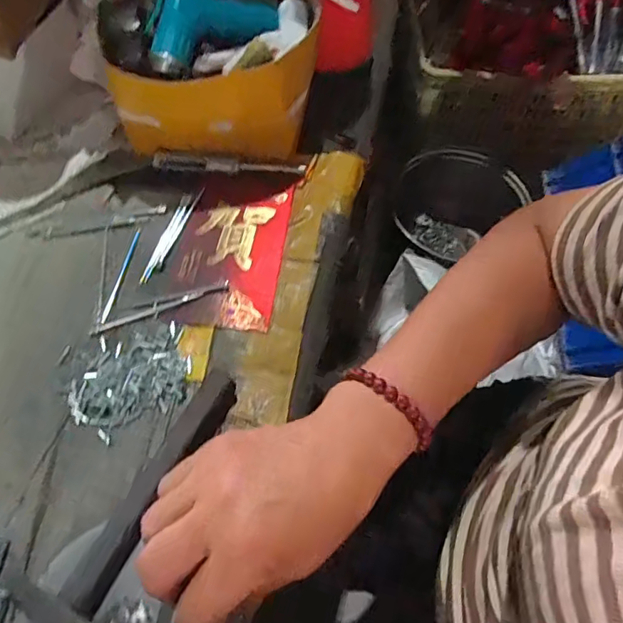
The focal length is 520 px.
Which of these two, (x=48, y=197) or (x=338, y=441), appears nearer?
(x=338, y=441)

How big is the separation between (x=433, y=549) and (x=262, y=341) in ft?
0.769

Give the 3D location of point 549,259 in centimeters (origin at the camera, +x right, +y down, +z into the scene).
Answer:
(15.4, -3.4, 33.6)

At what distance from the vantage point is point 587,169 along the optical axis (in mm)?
969

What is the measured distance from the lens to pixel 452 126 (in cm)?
128.8

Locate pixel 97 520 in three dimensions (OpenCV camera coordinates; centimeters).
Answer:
(-13.6, 13.2, 32.9)

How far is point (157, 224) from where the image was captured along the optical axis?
444 mm

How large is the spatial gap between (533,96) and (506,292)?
998 millimetres

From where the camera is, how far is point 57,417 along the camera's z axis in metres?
0.369

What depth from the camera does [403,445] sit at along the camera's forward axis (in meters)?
0.289

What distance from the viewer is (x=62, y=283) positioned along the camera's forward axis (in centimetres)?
42.5

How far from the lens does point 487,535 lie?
14.82 inches

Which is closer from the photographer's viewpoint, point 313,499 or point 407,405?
point 313,499

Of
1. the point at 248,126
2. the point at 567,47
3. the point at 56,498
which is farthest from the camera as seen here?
the point at 567,47

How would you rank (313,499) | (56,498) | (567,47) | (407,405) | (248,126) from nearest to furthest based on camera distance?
(313,499) < (407,405) < (56,498) < (248,126) < (567,47)

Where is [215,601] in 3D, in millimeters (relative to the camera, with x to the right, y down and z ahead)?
(-45, 136, 243)

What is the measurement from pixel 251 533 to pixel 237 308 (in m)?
0.191

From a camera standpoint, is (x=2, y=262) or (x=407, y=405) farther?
(x=2, y=262)

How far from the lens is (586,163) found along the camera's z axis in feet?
3.171

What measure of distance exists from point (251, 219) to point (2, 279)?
0.208m

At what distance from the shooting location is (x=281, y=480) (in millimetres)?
261

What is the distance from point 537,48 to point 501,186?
0.975 ft

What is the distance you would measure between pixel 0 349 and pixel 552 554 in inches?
15.54
